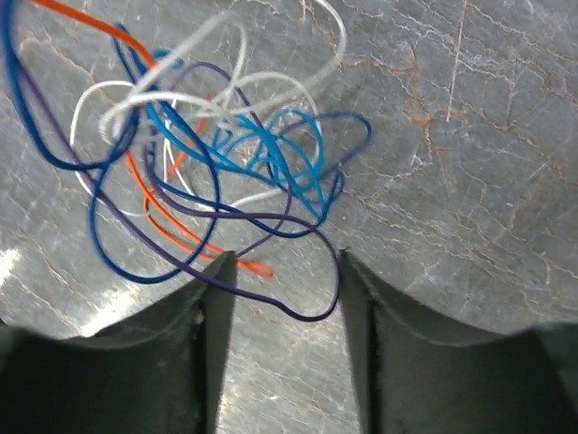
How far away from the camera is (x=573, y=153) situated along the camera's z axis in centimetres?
17.1

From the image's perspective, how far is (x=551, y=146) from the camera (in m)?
0.17

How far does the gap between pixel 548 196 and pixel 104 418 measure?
20.1 cm

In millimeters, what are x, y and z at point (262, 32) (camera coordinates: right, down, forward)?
(-14, -98, 193)

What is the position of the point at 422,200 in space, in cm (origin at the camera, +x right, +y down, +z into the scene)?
(6.9, -0.9, 18.9)

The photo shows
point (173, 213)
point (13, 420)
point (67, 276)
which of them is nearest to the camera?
point (13, 420)

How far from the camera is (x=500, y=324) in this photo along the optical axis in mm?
190

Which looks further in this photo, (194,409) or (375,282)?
(375,282)

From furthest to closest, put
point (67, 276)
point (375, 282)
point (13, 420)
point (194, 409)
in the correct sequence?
point (67, 276) > point (375, 282) > point (194, 409) > point (13, 420)

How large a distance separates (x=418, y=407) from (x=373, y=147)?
0.481ft

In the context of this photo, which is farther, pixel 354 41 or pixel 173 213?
pixel 173 213

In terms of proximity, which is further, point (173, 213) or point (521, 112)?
point (173, 213)

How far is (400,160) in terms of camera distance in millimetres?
188

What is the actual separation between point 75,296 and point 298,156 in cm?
18.0

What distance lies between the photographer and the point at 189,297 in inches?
3.82

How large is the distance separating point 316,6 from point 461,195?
122mm

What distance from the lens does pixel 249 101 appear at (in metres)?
0.20

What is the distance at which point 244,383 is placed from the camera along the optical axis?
0.753 ft

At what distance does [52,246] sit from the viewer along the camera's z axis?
9.66 inches

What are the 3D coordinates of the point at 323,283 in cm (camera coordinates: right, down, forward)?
(2.0, 3.8, 20.8)

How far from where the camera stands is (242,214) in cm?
21.2

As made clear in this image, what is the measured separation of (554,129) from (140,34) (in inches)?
8.81

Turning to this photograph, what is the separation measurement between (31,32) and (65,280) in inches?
6.25
